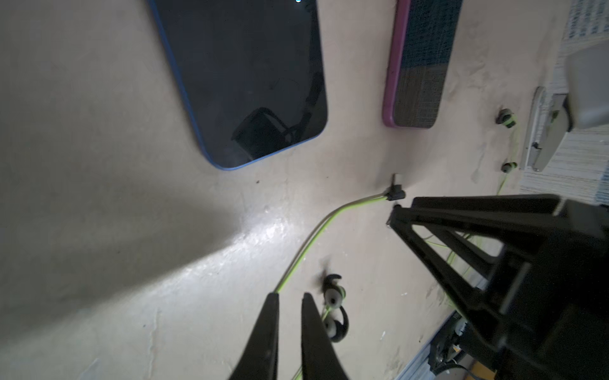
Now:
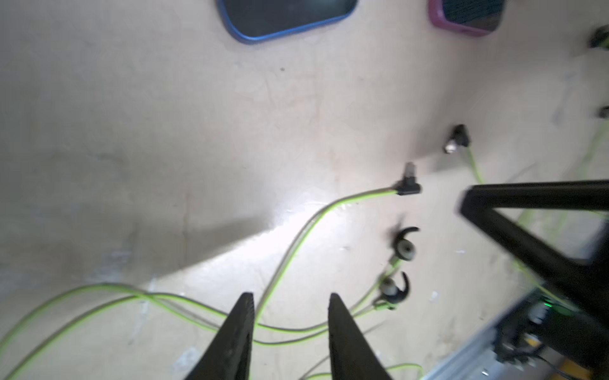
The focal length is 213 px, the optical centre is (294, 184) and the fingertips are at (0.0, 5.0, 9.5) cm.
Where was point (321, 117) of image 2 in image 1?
[291, 213]
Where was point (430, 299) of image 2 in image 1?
[380, 338]
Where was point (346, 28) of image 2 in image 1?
[315, 141]
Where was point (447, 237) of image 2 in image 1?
[394, 283]
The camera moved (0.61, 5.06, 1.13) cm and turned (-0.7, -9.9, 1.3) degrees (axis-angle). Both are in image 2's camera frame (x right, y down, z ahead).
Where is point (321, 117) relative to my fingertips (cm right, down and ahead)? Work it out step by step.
In image 1: (291, 213)
Lens distortion: small
With the camera's turn undone = (291, 213) rotated by (0.7, 9.9, -1.3) degrees = (329, 210)
Shift in y = 210 - 117 = 93 px
Pixels from centre = 210 - 184 = 26 px
Depth = (focal length * move down - pixels from centre * move ahead) / shift = (213 * 5.06 - 26 * 1.13) / 93 = (1077.78 - 29.38) / 93 = 1048.4 / 93 = 11.3 cm
Right of the camera ≈ 1.4 cm
Down from the camera ≈ -3.3 cm
Offset = (right, down, depth) - fingertips = (1.4, -3.3, 11.3) - (0.0, 5.0, 9.5) = (1.4, -8.3, 1.8) cm
Is that point where the fingertips would close? no
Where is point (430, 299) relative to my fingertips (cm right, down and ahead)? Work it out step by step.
In image 1: (380, 338)
Lens distortion: small, but non-square pixels can throw off triangulation
Depth by eye ≈ 21.1 cm
Right of the camera ≈ 13.6 cm
Down from the camera ≈ 10.7 cm
Offset = (right, down, depth) - fingertips = (13.6, 10.7, 21.1) - (0.0, 5.0, 9.5) = (13.6, 5.7, 11.6) cm
Is that point where the fingertips would close? no
